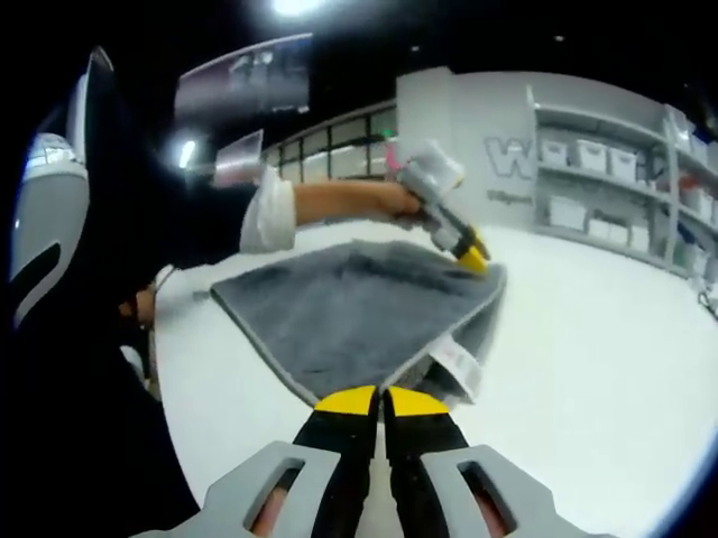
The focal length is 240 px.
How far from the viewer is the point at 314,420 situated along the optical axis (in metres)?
0.07

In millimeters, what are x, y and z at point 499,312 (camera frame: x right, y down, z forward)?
(153, 40, 258)

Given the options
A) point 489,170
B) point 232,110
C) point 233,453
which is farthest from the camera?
point 489,170

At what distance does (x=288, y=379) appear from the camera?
158mm

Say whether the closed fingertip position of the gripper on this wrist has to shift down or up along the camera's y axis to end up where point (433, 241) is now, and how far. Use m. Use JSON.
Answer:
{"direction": "up", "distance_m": 0.109}

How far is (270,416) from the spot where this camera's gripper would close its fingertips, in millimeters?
88

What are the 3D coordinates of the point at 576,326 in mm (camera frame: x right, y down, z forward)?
(249, 59, 210)

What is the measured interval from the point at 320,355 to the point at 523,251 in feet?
2.00

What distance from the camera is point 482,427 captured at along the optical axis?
118 millimetres

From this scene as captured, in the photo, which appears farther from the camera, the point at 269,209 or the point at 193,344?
the point at 269,209

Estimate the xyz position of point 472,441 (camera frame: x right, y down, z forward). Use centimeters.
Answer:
(6.0, 9.8, 11.0)

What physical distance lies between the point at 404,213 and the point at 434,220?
0.147 feet

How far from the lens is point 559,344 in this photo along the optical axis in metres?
0.18

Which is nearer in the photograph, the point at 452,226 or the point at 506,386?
the point at 506,386

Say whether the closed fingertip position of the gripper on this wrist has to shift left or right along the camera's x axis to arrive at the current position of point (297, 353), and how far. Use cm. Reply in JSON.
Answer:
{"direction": "left", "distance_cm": 7.4}

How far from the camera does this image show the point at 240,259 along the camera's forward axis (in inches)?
19.89

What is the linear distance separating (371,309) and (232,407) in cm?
16.3

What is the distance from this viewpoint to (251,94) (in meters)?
0.56

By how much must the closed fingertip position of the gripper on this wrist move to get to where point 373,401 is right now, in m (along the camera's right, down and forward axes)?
(-0.012, -0.001, -0.032)

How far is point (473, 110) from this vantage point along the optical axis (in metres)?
2.31

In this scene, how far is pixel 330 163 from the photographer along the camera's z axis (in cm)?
457.1

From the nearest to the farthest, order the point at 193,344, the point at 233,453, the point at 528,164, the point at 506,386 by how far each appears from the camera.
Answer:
the point at 233,453, the point at 506,386, the point at 193,344, the point at 528,164

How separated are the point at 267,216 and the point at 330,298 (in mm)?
134

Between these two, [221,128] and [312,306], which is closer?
[312,306]

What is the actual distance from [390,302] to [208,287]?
1.052 ft

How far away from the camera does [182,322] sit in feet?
0.76

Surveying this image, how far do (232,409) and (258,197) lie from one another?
252 mm
